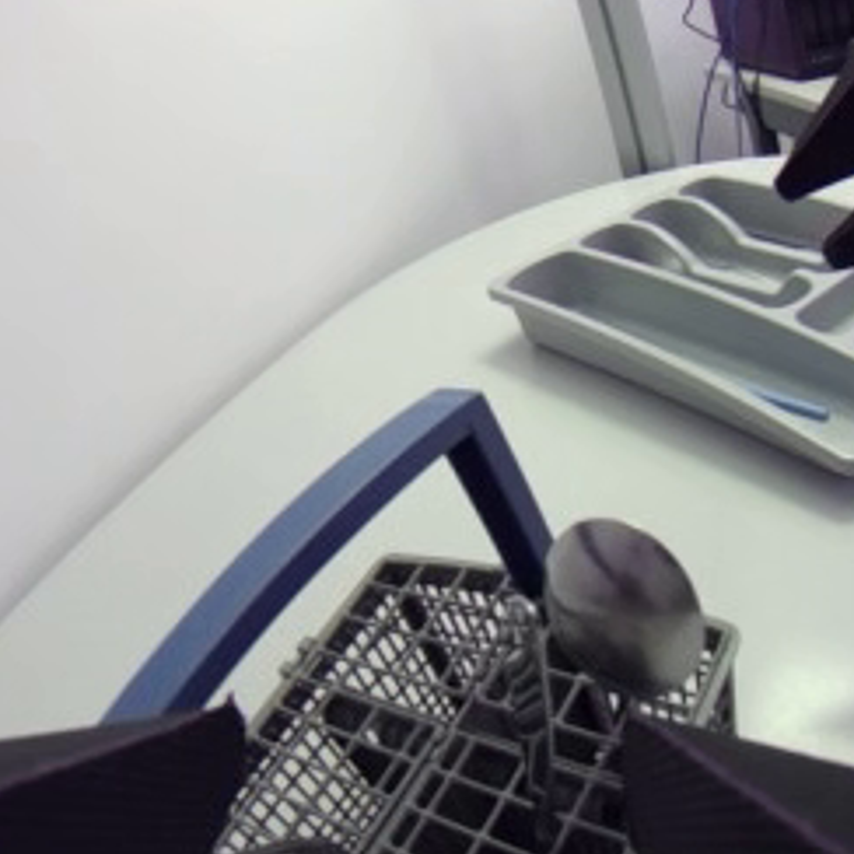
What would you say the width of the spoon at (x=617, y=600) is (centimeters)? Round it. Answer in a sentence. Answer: I'd say 4 centimeters.
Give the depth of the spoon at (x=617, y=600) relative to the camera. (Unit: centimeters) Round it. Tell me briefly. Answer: Roughly 18 centimeters from the viewpoint.
